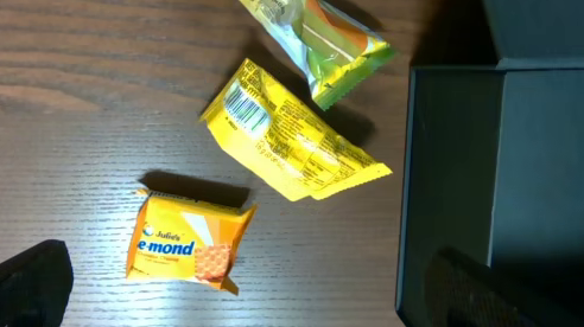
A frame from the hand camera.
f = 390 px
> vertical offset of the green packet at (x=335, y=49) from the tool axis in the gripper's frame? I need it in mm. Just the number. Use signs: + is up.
17
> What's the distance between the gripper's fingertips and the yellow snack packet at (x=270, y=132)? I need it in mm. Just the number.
128
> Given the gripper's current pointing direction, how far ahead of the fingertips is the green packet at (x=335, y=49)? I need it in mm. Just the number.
138
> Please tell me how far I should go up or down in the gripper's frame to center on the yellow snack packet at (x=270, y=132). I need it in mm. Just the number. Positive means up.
-27
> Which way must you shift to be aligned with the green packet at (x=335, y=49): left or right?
right
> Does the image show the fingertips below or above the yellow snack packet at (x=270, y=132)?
below
